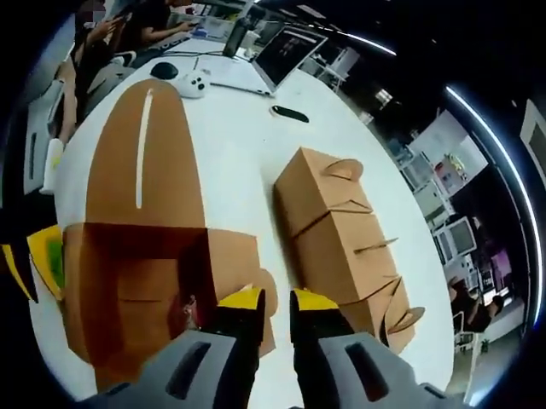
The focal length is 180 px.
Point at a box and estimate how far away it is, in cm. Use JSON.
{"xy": [319, 183], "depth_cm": 19.5}
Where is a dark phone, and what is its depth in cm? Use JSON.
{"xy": [287, 112], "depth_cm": 43.3}
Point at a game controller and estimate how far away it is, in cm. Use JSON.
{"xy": [192, 85], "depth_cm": 28.8}
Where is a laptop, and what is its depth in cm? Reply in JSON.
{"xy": [262, 76], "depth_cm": 51.7}
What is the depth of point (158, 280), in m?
0.131
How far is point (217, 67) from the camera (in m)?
0.458
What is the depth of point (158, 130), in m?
0.077
